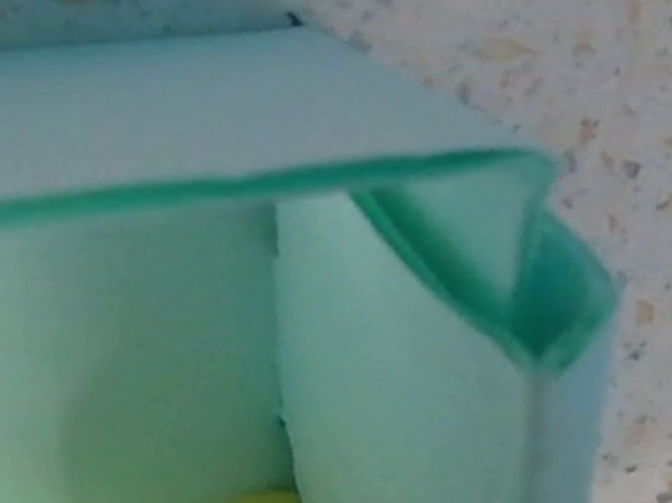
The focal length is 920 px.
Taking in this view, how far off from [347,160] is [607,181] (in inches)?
1.92

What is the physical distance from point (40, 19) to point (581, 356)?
45mm

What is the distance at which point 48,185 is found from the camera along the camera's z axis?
0.150ft

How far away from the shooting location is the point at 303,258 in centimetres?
7.2

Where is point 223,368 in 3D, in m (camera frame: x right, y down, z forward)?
(-0.010, 0.011, 0.084)

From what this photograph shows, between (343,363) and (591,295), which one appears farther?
(343,363)

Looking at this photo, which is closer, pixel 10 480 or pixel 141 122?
pixel 141 122

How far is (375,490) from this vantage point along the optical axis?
0.215 feet

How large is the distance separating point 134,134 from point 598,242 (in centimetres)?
5.7

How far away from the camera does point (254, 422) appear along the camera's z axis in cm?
8.8

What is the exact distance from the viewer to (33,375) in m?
0.079

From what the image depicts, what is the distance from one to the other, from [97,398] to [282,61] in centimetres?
3.6

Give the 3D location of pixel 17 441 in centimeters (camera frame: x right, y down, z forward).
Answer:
(-2.7, 1.6, 8.1)

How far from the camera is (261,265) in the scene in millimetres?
81

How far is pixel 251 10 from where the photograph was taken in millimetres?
71

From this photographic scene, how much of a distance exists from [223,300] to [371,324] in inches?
0.95

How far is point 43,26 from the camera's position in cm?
6.6

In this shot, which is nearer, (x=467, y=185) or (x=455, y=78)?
(x=467, y=185)

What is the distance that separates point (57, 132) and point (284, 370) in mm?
38

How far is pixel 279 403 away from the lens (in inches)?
3.47

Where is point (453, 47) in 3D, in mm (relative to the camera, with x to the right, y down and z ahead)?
(10, -18, 78)
